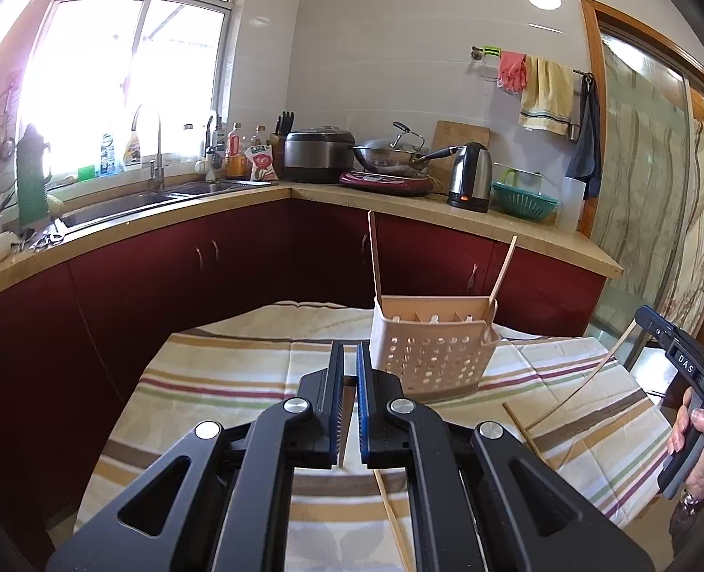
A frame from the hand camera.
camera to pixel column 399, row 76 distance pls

around 113.0 cm

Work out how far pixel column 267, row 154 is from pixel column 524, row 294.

around 117.2 cm

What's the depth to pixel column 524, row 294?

around 72.6 cm

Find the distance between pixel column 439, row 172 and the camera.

around 116.9 cm

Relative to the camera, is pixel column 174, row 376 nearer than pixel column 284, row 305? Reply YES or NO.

YES

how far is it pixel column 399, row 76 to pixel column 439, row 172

around 56.7 cm

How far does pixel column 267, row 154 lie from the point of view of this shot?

around 115.2 cm

